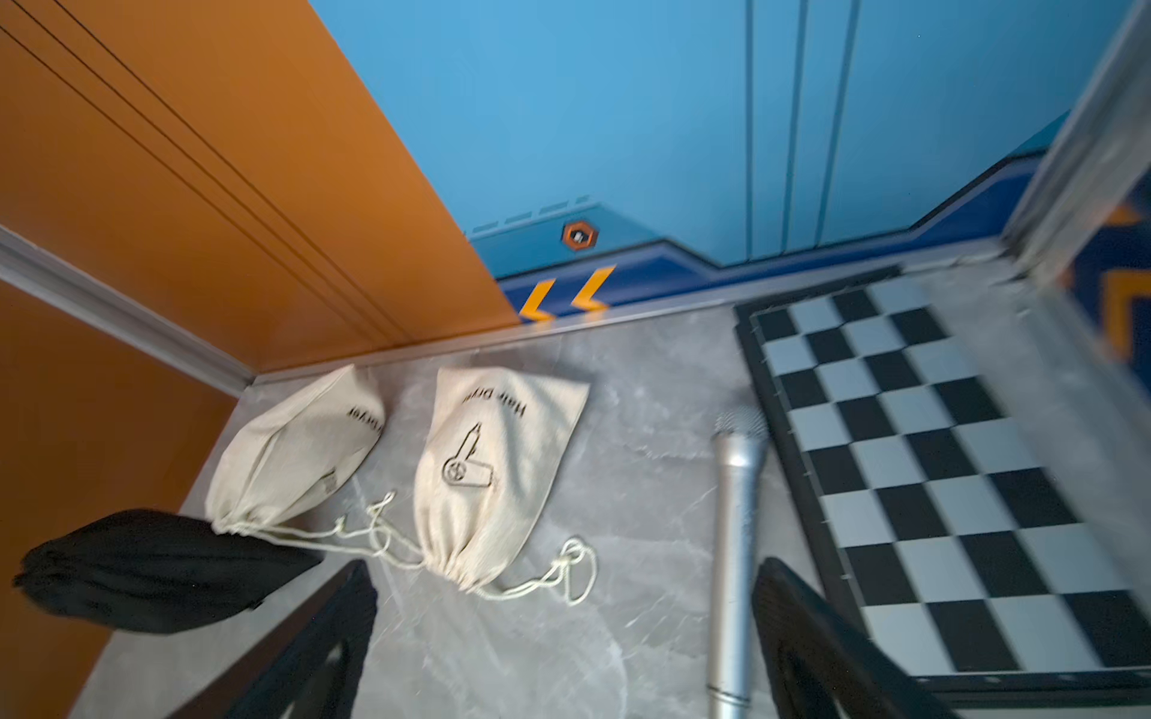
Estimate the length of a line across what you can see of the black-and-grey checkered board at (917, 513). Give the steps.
Physical size ≈ 17.3 cm
Edges: (823, 579), (1022, 440)
Size in the image = sqrt((1022 - 823)^2 + (579 - 440)^2) = 243 px
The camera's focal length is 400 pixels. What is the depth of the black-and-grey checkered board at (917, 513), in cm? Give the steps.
Distance = focal length * physical size / size in the image = 400 * 17.3 / 243 = 28.5 cm
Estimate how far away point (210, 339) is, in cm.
72.4
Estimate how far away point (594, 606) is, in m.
0.373
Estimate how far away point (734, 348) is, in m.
0.457
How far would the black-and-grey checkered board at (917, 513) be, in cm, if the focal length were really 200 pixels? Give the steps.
Distance = focal length * physical size / size in the image = 200 * 17.3 / 243 = 14.2 cm
